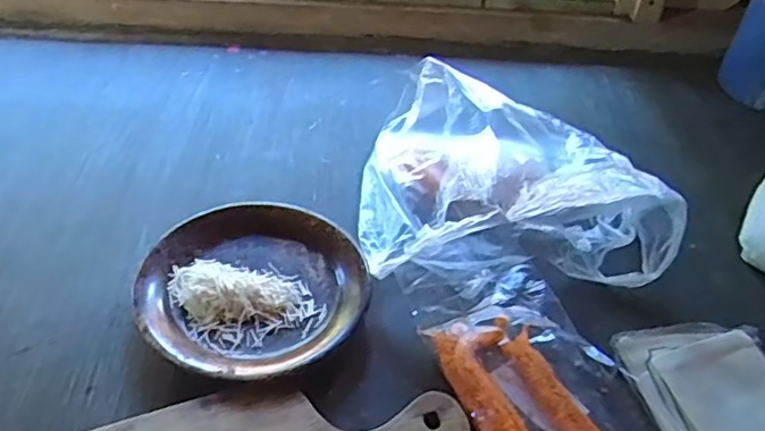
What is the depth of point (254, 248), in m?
0.54
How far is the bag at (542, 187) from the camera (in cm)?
65.1
